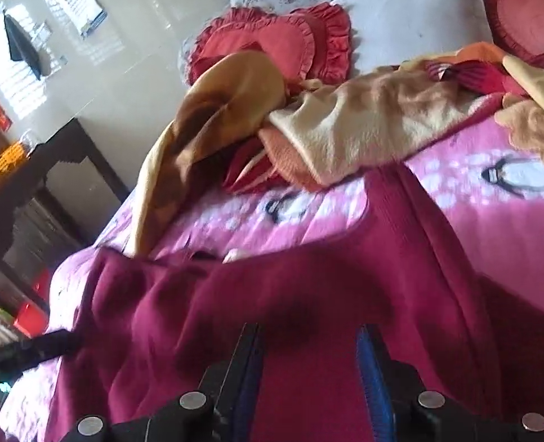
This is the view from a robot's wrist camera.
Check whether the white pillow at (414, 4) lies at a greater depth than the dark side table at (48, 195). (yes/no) no
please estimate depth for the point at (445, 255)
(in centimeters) 13.4
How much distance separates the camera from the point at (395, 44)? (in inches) 20.9
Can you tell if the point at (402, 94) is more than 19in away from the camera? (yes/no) no
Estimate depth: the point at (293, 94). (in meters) 0.379
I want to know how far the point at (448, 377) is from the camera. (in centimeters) 11.3
